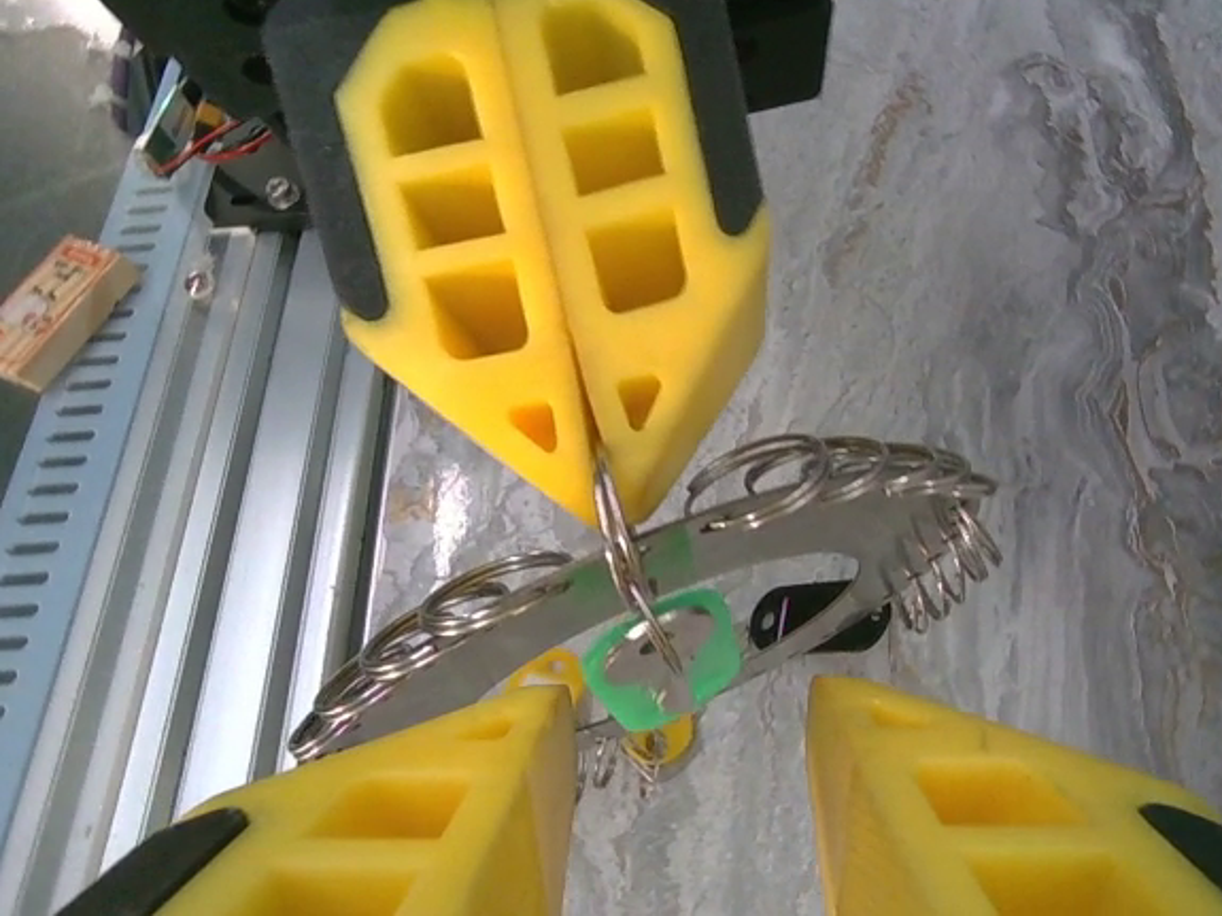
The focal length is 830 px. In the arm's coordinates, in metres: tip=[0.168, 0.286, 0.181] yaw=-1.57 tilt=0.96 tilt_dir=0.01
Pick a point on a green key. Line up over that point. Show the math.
Green key: pixel (664, 655)
Spot straight below the gripper: (701, 817)
Gap right in the picture: about -0.004 m
Gap up in the picture: about 0.012 m
Picture right, in the arm's axes = (cos(yaw), sin(yaw)) = (cos(-1.57), sin(-1.57)) = (0.001, -1.000)
Picture up, in the arm's axes = (-sin(yaw), cos(yaw)) = (1.000, 0.001)
Move = gap right * picture right + gap up * picture up = -0.004 * (0.001, -1.000) + 0.012 * (1.000, 0.001) = (0.012, 0.004) m
Goal = tip + move = (0.168, 0.286) + (0.012, 0.004) = (0.180, 0.290) m
Length of the move = sqrt(0.012^2 + 0.004^2) = 0.013 m
Already lined up (within 0.02 m)? 0.013 < 0.02, so yes
